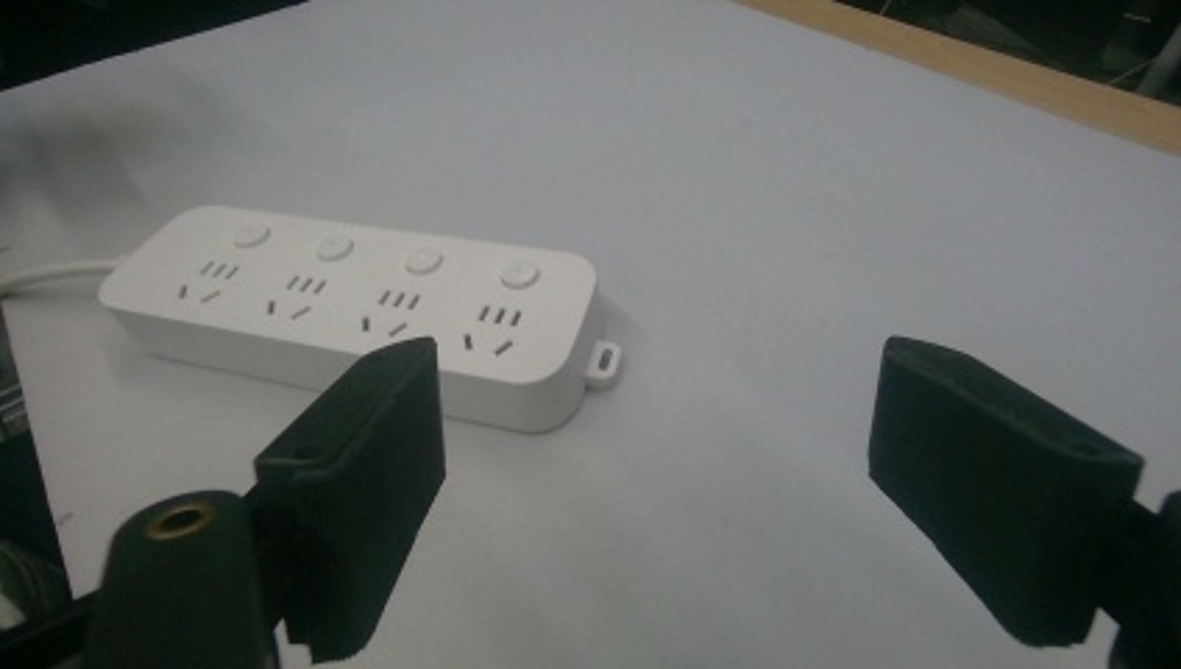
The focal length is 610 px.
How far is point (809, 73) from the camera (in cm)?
40.4
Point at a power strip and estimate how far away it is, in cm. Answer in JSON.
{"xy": [257, 294], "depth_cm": 24.2}
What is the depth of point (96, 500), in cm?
22.0
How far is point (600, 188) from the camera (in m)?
0.33
